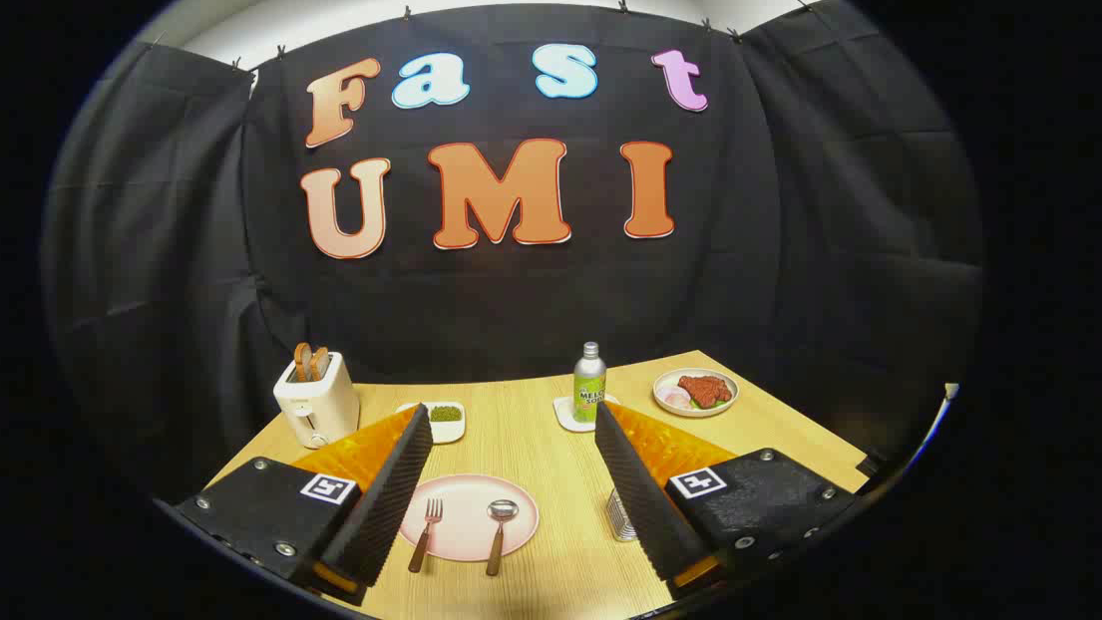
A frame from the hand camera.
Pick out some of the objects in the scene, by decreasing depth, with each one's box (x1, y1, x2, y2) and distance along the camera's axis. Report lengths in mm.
- orange letter: [620, 142, 675, 238]; 812 mm
- orange letter: [300, 158, 391, 259]; 795 mm
- orange letter: [428, 139, 571, 249]; 786 mm
- orange letter: [306, 58, 380, 149]; 729 mm
- blue letter: [392, 53, 470, 109]; 721 mm
- blue letter: [533, 44, 597, 99]; 716 mm
- plate of food: [396, 402, 466, 445]; 601 mm
- plate of food: [652, 368, 739, 418]; 587 mm
- green bottle: [572, 342, 606, 424]; 543 mm
- white toaster: [273, 352, 360, 449]; 460 mm

